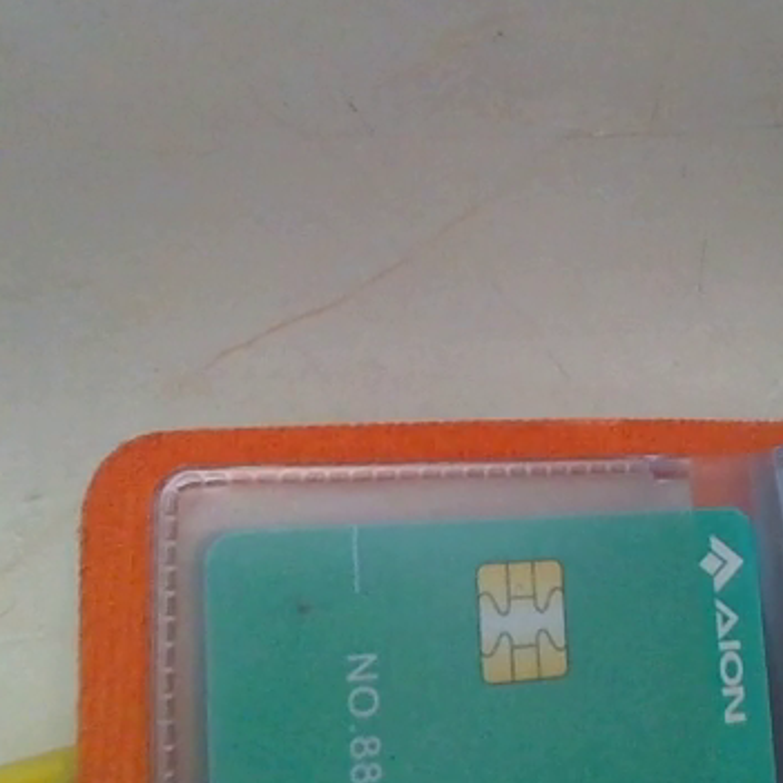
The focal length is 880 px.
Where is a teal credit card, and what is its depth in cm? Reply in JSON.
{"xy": [494, 752], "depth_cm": 7.9}
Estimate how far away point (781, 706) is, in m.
0.089
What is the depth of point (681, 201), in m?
0.108
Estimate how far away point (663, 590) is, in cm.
8.5
